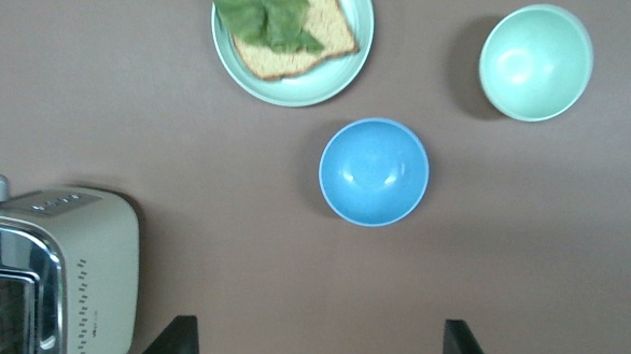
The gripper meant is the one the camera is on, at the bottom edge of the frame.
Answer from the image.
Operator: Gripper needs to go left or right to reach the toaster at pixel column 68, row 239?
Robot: My answer: left.
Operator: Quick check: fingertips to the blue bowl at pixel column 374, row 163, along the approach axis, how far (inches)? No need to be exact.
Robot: Roughly 16 inches ahead of the tips.
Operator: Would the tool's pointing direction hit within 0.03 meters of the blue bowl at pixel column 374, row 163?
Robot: no
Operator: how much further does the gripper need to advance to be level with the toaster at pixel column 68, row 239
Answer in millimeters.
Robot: About 253 millimeters along the axis.
